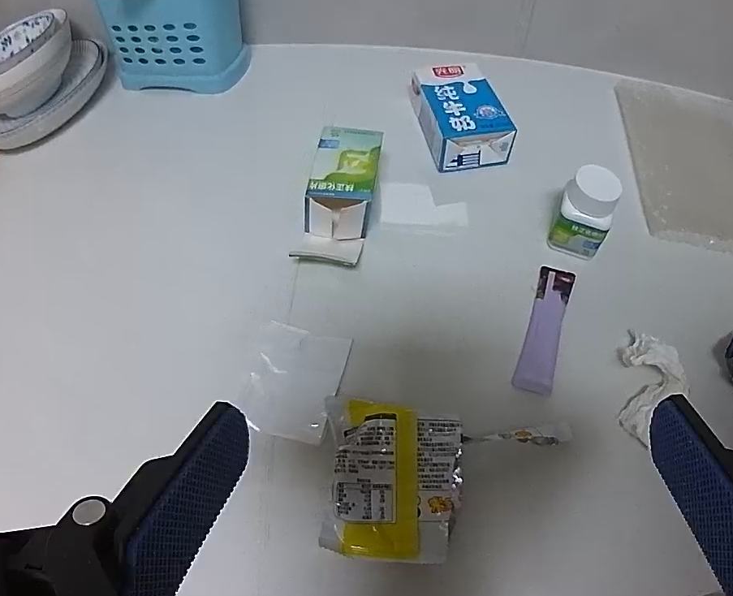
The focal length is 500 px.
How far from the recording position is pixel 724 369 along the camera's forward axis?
0.32 meters

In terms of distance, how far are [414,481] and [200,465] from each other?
211 mm

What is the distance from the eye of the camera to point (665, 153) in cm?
43.4

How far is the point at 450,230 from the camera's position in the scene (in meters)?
0.39

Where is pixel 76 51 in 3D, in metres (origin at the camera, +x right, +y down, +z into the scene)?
(-0.384, -0.299, 0.504)

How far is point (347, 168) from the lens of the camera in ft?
1.18

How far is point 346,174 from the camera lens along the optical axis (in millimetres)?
357

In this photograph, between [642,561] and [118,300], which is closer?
[642,561]

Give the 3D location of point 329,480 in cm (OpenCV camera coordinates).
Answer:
(-2.5, 11.2, 29.6)

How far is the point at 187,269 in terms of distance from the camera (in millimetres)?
377

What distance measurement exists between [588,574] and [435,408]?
14.9 centimetres

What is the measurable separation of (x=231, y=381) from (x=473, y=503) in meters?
0.18

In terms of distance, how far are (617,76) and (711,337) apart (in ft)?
1.15

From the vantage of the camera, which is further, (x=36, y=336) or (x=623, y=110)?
(x=623, y=110)

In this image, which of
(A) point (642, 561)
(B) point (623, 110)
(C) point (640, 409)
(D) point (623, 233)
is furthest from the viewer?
(B) point (623, 110)

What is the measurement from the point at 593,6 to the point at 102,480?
2.056 feet

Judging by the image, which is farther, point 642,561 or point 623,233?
point 623,233

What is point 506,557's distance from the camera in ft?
0.87

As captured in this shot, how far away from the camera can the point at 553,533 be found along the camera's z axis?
27.0 cm

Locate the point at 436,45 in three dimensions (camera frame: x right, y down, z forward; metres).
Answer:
(0.072, -0.288, 0.518)

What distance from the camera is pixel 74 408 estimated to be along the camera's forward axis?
0.32 meters

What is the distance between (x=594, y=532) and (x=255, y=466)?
0.715 ft

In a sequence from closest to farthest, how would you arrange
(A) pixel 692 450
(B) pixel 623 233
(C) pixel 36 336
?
(A) pixel 692 450, (C) pixel 36 336, (B) pixel 623 233
